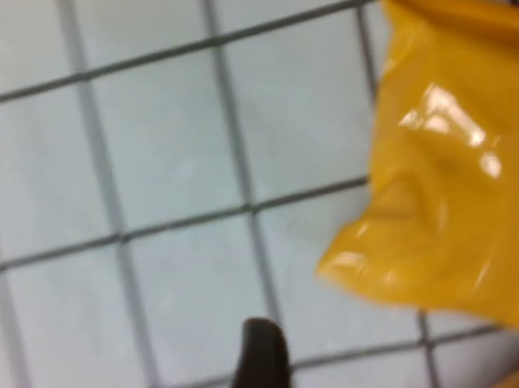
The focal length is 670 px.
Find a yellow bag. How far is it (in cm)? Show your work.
Location: (454, 198)
Endpoints: (427, 309), (491, 2)
Size in pixels = √((491 - 427)² + (309 - 2)²) = 314 px
True size ≈ 8.4 cm
Depth = focal length × true size / size in pixels = 670 × 8.4 / 314 = 17.9 cm
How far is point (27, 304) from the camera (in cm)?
21.2
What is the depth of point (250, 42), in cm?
19.4
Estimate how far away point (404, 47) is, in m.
0.183
